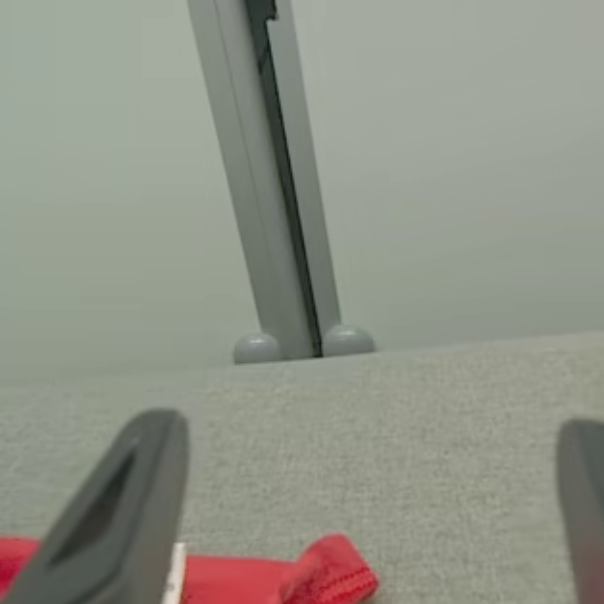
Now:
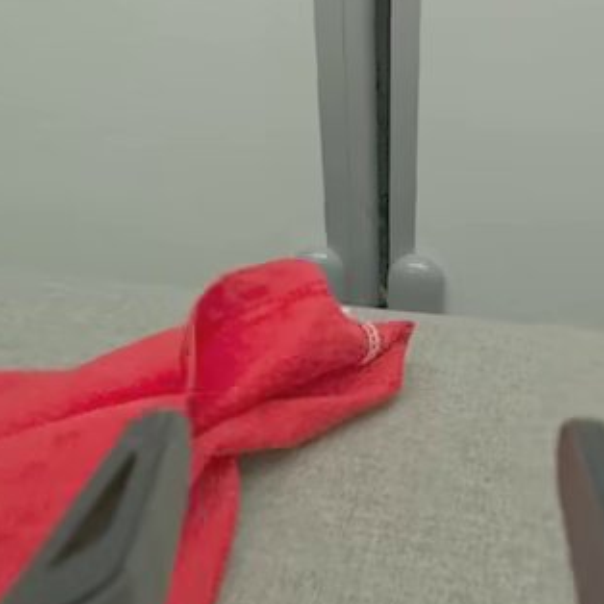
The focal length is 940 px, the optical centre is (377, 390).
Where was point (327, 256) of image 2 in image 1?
[264, 340]
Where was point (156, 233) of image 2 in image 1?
[102, 349]
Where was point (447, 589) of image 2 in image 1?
[431, 531]
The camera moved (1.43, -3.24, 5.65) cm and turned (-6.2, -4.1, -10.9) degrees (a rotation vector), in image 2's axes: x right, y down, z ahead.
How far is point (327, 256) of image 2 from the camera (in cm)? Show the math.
In image 1: (264, 340)
Lens distortion: small
With the camera's turn undone = (264, 340) rotated by (6.2, 4.1, 10.9) degrees = (352, 224)
Shift in y = 224 − 256 = -32 px
Pixels from centre = 224 − 390 = -166 px
Depth = (focal length × move down − pixels from centre × move ahead) / shift = (940 × (-3.24) − (-166) × 5.65) / (-32) = (-3045.6 − (-937.9)) / (-32) = -2107.7 / (-32) = 65.9 cm
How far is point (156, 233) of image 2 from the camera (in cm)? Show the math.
In image 1: (102, 349)
Lens distortion: small
With the camera's turn undone = (102, 349) rotated by (6.2, 4.1, 10.9) degrees = (192, 203)
Shift in x = 192 − 156 = 36 px
Pixels from centre = 192 − 377 = -185 px
Depth = (focal length × move right − pixels from centre × move ahead) / shift = (940 × 1.43 − (-185) × 5.65) / 36 = (1344.2 − (-1045.25)) / 36 = 2389.45 / 36 = 66.4 cm
